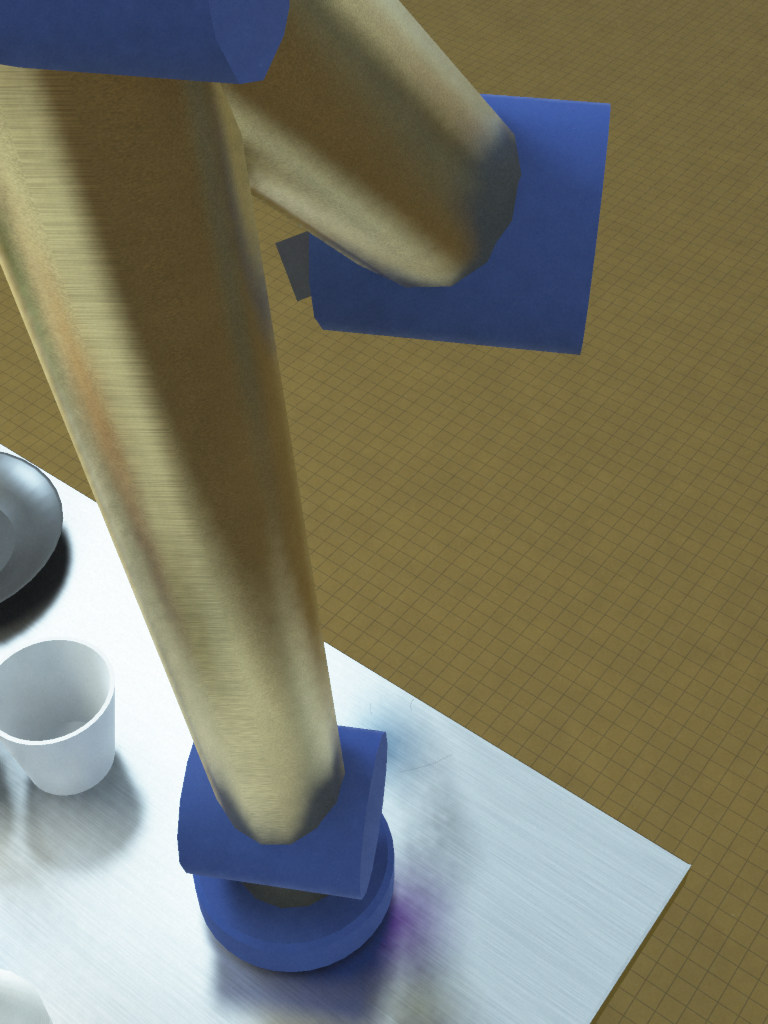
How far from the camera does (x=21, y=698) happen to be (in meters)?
0.88

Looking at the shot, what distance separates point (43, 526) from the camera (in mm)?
1034

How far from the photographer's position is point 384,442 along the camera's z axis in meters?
2.33

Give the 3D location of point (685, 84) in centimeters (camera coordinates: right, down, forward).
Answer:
(76.9, -109.1, 324.6)

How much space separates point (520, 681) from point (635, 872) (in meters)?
1.12

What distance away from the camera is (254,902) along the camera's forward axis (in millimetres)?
787

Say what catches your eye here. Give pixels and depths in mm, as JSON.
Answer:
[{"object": "cup", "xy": [56, 706], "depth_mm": 905}]

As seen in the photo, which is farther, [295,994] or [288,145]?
[295,994]

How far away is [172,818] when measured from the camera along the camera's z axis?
0.87m

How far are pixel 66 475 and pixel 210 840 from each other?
1.65 meters

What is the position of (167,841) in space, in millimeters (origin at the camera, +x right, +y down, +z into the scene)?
(-146, 221, 855)

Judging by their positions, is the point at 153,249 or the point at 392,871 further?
the point at 392,871

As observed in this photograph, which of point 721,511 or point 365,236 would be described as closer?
point 365,236

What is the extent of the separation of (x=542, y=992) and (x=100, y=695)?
35.5 centimetres

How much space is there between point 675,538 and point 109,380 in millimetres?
1883

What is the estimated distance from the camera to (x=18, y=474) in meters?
1.07

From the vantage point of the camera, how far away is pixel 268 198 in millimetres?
397

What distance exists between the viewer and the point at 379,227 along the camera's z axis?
41.7 centimetres
